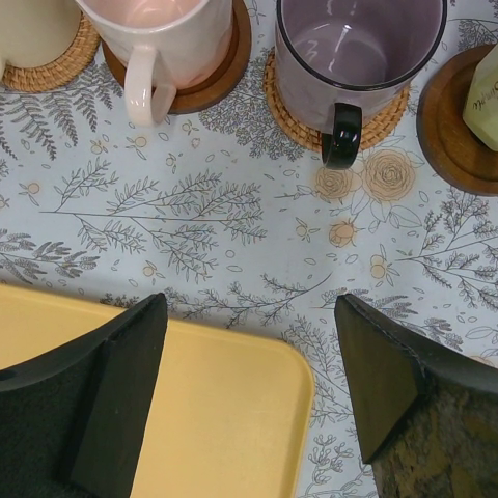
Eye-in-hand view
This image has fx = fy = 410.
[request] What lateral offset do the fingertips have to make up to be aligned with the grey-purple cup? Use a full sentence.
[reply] The off-center distance of the grey-purple cup from the gripper centerline is 2.7 in right.
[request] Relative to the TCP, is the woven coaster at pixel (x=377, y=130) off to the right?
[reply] yes
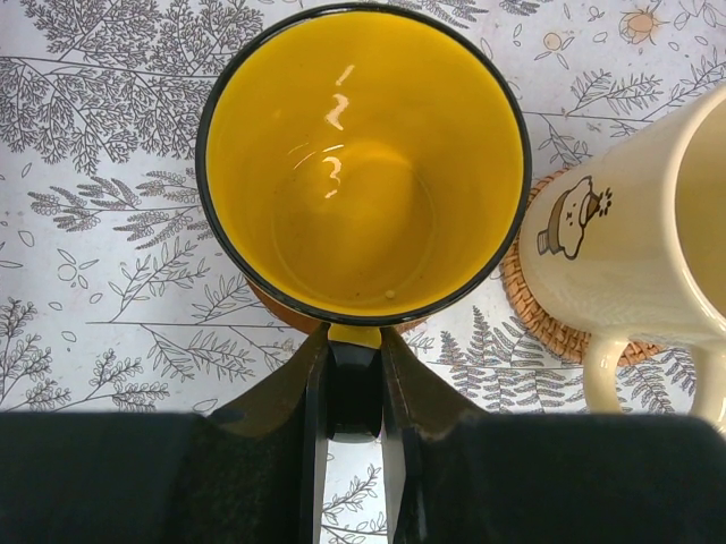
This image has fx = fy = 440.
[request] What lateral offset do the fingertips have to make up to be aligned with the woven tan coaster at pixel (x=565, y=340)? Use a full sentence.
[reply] The off-center distance of the woven tan coaster at pixel (x=565, y=340) from the gripper centerline is 3.8 in right.
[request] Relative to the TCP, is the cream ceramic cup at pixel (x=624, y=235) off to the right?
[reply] yes
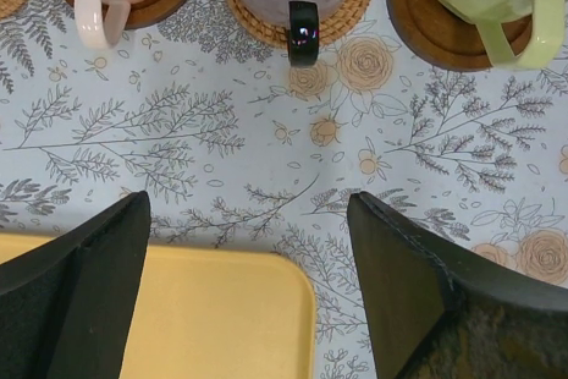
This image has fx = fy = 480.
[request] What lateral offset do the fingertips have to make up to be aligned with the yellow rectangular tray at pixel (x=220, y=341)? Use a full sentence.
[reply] The off-center distance of the yellow rectangular tray from the gripper centerline is 0.8 in left.
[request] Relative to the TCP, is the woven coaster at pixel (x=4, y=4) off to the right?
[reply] no
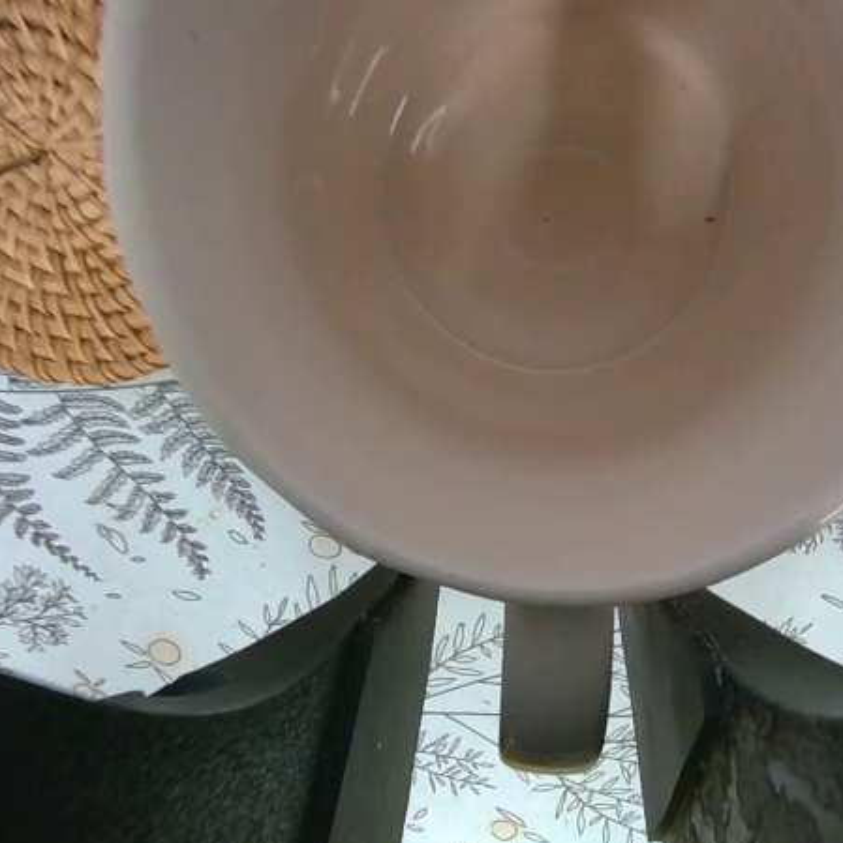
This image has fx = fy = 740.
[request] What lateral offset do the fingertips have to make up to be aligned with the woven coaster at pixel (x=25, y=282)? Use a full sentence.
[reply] The off-center distance of the woven coaster at pixel (x=25, y=282) from the gripper centerline is 4.4 in left.
